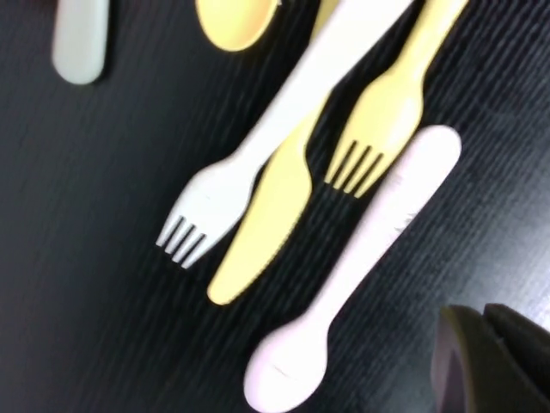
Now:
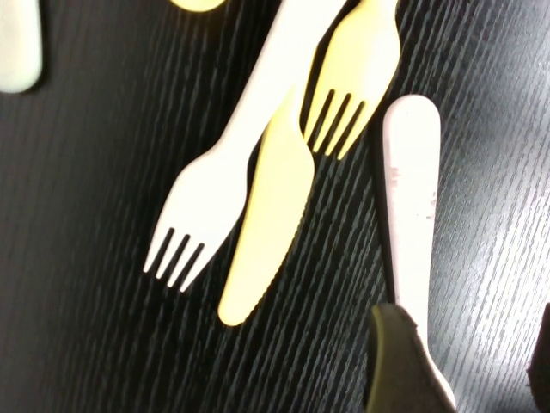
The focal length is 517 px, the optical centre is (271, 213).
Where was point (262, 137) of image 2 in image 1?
[270, 157]
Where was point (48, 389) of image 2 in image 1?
[65, 319]
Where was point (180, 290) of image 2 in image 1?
[181, 266]
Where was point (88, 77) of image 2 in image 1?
[139, 80]
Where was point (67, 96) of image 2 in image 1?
[120, 93]
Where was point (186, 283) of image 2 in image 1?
[187, 262]
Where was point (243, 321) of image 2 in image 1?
[228, 303]
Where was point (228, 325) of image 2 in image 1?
[214, 303]
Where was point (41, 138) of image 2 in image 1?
[94, 123]
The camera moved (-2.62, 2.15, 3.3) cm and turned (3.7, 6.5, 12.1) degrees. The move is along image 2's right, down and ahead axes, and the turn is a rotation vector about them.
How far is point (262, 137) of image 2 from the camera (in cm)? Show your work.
Match in image 1: (270, 157)
Lens distortion: small
Corrected for the turn = (270, 157) rotated by (-3.7, -6.5, -12.1) degrees = (203, 198)
Disparity in y = 198 − 137 = 61 px
Pixels from centre = 198 − 213 = -15 px
Depth = (focal length × move down − pixels from centre × move ahead) / disparity = (517 × 2.15 − (-15) × 3.3) / 61 = (1111.55 − (-49.5)) / 61 = 1161.05 / 61 = 19.0 cm
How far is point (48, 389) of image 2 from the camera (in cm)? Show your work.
Match in image 1: (65, 319)
Lens distortion: small
Corrected for the turn = (65, 319) rotated by (-3.7, -6.5, -12.1) degrees = (22, 411)
Disparity in x = 22 − 48 = -26 px
Pixels from centre = 22 − 271 = -249 px
Depth = (focal length × move right − pixels from centre × move ahead) / disparity = (517 × (-2.62) − (-249) × 3.3) / (-26) = (-1354.54 − (-821.7)) / (-26) = -532.84 / (-26) = 20.5 cm
